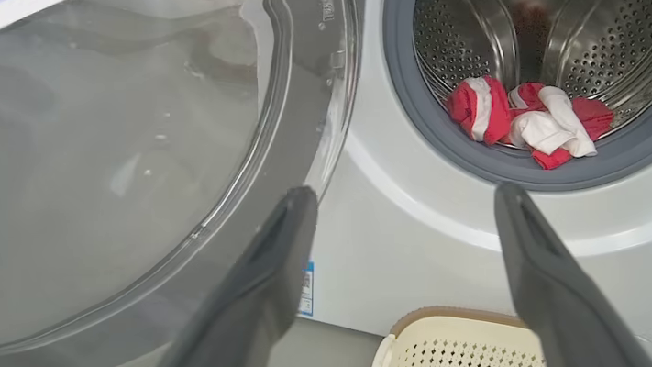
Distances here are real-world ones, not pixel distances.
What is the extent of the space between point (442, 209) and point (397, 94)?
0.489ft

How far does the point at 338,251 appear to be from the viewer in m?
0.557

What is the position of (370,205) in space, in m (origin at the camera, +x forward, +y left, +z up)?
(0.515, -0.052, -0.025)

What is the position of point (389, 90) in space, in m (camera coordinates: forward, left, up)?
(0.452, -0.065, 0.095)

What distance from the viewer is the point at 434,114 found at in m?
0.454

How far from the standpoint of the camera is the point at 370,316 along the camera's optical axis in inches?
23.86

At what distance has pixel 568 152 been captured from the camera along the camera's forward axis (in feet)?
1.423

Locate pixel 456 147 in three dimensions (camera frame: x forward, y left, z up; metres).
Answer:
(0.463, -0.139, 0.038)

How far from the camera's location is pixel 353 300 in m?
0.599

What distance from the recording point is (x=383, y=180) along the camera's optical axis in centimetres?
51.3

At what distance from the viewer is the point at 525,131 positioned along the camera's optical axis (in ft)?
1.476

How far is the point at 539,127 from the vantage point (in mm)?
450

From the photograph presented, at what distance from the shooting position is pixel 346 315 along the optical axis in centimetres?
61.2

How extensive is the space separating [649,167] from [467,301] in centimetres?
27.2

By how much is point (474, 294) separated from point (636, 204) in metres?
0.223
